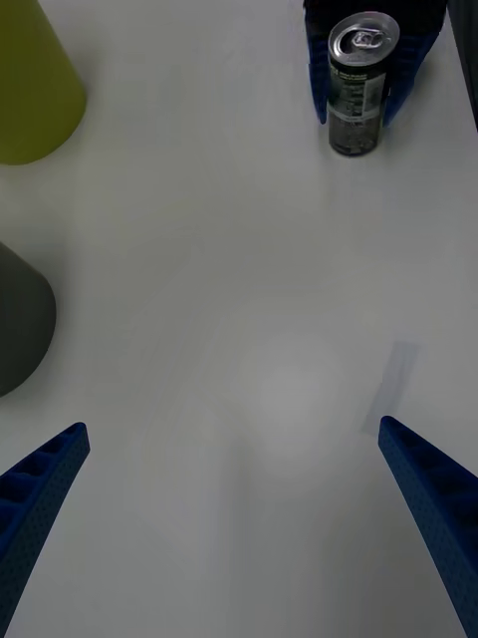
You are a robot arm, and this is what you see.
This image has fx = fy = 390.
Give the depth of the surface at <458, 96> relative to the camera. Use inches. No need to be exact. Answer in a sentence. The depth of the surface at <458, 96> is 16in.
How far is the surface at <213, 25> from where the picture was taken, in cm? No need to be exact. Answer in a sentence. The surface at <213, 25> has a depth from the camera of 51cm.
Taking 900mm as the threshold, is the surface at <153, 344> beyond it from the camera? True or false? False
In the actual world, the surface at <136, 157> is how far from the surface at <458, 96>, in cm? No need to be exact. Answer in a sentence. A straight line from the surface at <136, 157> to the surface at <458, 96> would be 35cm long.
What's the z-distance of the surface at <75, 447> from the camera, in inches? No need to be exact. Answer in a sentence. The surface at <75, 447> appears at a camera distance of 6in.
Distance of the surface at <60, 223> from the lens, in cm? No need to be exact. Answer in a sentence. Seen from the camera, the surface at <60, 223> lies at a depth of 45cm.
